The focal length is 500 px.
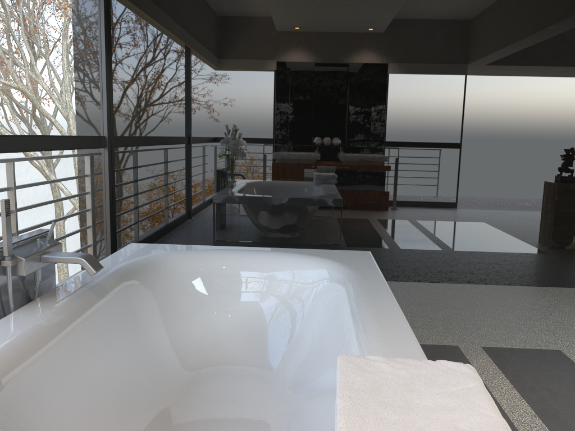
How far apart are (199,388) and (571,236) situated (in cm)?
310

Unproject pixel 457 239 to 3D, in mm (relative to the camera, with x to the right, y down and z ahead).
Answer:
(1317, 228, 3861)

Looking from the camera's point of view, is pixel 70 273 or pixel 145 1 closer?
pixel 145 1

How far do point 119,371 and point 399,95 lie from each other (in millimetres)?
2782

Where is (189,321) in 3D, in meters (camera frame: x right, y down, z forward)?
(-0.48, 0.55, 2.45)

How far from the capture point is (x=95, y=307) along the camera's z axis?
1.88m

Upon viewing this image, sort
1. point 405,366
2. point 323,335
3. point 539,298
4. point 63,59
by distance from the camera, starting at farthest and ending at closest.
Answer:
point 63,59 → point 539,298 → point 323,335 → point 405,366

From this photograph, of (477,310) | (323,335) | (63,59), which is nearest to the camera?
(323,335)

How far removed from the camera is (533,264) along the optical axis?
3.86m

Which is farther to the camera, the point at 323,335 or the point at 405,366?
the point at 323,335

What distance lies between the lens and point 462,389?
3.17ft

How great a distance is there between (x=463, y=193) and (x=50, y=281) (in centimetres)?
295

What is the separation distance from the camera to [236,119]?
3.80m

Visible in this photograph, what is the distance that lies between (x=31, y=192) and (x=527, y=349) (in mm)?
3762

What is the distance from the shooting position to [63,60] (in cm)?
1280

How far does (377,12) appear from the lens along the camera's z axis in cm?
365

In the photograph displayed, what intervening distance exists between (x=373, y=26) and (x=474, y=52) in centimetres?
77

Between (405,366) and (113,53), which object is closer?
(405,366)

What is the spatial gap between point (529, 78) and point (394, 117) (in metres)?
1.01

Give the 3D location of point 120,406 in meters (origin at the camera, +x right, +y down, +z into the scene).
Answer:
(-0.60, 0.70, 1.77)

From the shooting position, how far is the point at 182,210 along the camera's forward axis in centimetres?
393

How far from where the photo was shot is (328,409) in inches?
61.6

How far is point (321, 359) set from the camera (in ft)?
6.48
